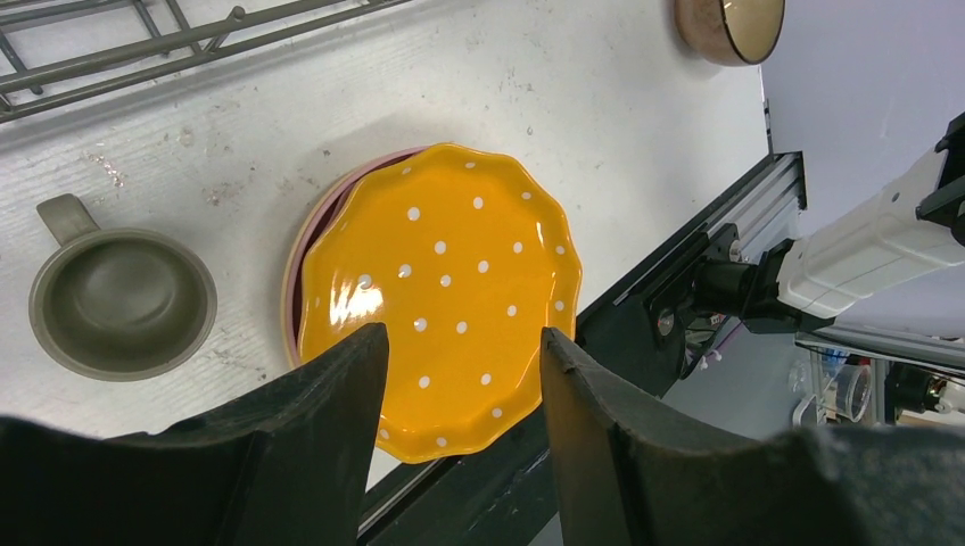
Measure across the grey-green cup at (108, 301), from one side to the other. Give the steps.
Actual size: about 6.4 cm
Edges: (77, 372), (140, 230)
Size in pixels = sqrt((140 - 77)^2 + (372 - 230)^2) = 155 px
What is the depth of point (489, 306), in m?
0.332
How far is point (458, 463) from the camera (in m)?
0.403
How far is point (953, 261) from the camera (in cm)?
30.7
